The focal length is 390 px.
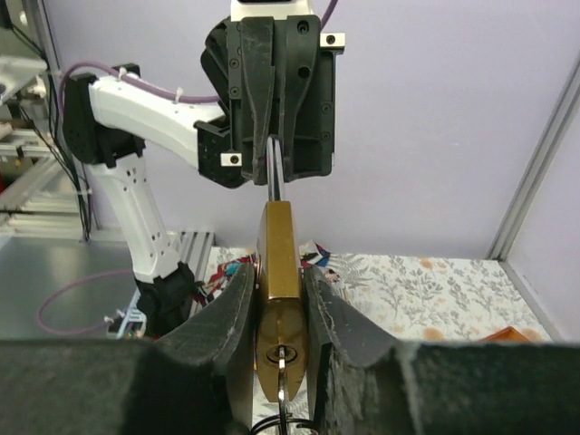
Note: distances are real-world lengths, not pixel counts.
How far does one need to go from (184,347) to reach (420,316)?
795mm

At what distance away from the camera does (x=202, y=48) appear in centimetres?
73.9

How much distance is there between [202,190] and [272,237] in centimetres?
81.6

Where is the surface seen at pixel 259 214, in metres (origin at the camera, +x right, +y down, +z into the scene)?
(-0.073, -0.007, 0.944)

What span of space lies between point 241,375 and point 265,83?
18.4 cm

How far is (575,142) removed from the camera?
78.1cm

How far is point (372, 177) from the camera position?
2.930 ft

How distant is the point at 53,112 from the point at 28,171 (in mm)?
511

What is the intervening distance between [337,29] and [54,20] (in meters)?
0.519

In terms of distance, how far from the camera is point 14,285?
2.533 ft

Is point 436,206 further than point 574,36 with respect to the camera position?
Yes

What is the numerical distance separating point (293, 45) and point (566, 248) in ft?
2.618

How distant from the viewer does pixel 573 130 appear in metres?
0.790

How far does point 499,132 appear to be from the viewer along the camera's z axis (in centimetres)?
83.8

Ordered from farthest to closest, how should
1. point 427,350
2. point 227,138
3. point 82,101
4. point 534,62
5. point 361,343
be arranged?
point 534,62, point 82,101, point 227,138, point 361,343, point 427,350

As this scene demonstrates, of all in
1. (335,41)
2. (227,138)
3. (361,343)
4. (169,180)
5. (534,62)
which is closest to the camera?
(361,343)

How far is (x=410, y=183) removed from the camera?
0.904 meters

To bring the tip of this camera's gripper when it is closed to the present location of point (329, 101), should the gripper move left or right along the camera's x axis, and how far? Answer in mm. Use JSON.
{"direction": "right", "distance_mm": 28}

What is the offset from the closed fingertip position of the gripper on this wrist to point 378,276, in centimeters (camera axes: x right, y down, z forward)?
(20.1, 11.4, 73.3)

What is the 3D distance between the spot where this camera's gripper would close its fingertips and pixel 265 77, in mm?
130

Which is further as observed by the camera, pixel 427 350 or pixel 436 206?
pixel 436 206

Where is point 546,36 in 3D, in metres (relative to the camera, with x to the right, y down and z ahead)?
(0.478, -0.338, 0.734)

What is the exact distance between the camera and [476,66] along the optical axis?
76.3cm

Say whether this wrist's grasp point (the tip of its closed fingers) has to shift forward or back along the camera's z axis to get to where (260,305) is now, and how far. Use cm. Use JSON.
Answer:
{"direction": "back", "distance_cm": 3.8}

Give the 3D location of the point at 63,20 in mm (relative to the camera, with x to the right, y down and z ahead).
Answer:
(-415, -361, 710)

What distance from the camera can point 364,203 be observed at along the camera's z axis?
36.68 inches
